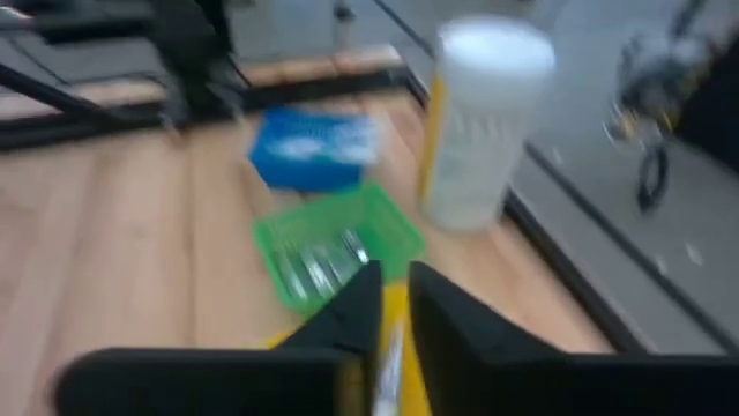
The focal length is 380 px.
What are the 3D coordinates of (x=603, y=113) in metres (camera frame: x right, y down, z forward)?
(1.391, -0.563, 2.171)

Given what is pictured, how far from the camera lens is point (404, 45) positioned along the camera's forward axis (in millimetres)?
2742

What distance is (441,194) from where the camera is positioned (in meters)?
0.430

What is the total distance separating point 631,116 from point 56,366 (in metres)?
2.648

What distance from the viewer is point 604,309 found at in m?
0.376

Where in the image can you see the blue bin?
(277, 168)

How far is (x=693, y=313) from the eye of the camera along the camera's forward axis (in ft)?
4.248

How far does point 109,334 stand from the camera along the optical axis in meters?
0.363

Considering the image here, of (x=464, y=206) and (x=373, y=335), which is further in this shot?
(x=464, y=206)

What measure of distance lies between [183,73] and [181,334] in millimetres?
399

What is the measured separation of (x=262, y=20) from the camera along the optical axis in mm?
3076

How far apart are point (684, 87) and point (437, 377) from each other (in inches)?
118.55

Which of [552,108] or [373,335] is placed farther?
[552,108]

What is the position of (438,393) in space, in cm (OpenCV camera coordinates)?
(1.5, 3.8, 7.8)

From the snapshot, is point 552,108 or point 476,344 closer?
point 476,344

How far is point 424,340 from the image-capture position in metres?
0.087

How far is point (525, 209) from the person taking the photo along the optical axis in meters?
0.463

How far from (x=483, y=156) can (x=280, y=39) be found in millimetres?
2832
